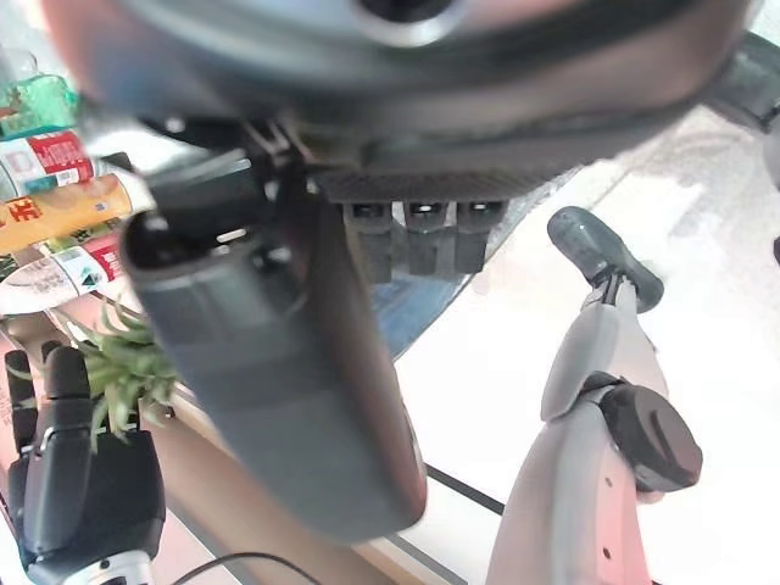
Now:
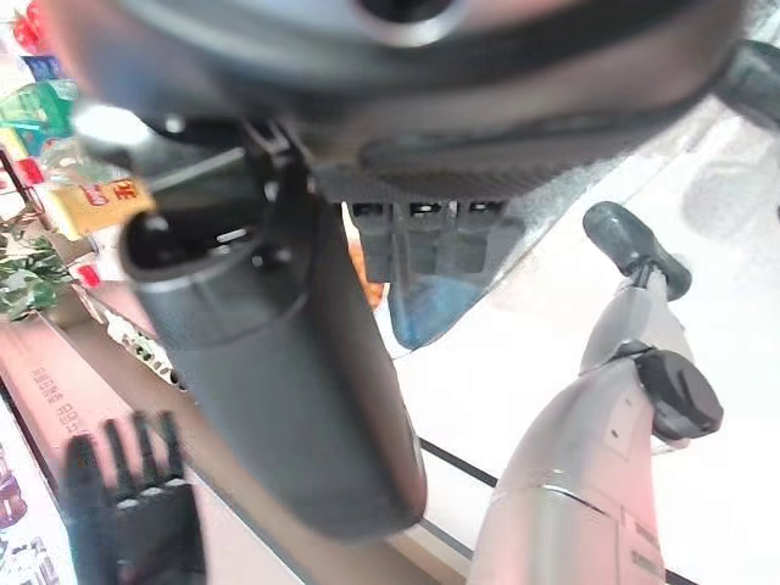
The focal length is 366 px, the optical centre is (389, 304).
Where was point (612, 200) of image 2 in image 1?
[578, 205]
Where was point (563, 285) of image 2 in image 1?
[530, 295]
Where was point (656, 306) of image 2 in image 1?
[625, 326]
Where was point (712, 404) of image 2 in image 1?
[689, 450]
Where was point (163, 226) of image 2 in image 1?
on the gripper
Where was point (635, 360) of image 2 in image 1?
[604, 398]
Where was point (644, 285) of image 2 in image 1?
[612, 301]
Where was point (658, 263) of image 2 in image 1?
[627, 273]
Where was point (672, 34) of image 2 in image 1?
on the gripper
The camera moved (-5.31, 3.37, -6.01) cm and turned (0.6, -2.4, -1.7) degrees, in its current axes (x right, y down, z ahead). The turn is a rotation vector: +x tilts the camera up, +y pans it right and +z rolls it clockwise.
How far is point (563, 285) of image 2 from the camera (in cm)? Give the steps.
Same point in image 1: (530, 295)
Lens distortion: small
Without the rotation = (530, 295) rotated by (-0.6, 2.4, 1.7) degrees = (548, 303)
Shift in y = 303 - 285 = 18 px
Pixels from centre = 303 - 304 = -1 px
Depth = (focal length × move down - pixels from centre × move ahead) / shift = (366 × 3.37 - (-1) × (-6.01)) / 18 = (1233.42 - 6.01) / 18 = 1227.41 / 18 = 68.2 cm
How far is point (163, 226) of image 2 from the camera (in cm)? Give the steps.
Same point in image 1: it moves with the camera, so can't triangulate
Depth by eye ≈ 5.6 cm
